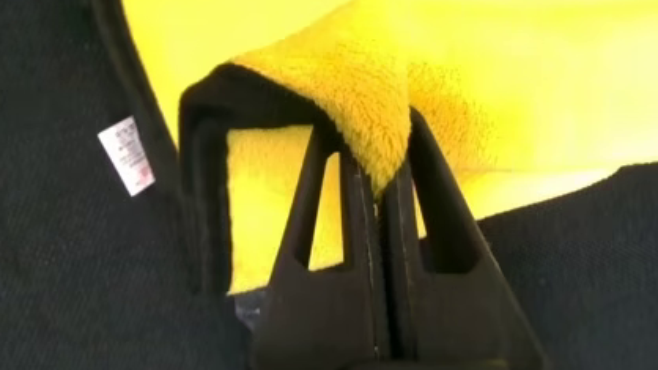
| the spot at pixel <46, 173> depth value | 16 cm |
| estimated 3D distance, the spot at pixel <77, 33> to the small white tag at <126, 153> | 4 cm |
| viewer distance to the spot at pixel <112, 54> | 16 cm |
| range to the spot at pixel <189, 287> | 18 cm |
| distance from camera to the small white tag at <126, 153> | 17 cm |
